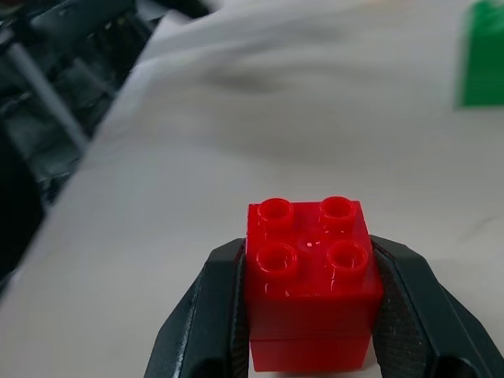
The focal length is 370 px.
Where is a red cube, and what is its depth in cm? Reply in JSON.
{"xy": [314, 284], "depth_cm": 7.6}
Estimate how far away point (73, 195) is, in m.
0.216
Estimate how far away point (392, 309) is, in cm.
7.1
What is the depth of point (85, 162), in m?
0.244
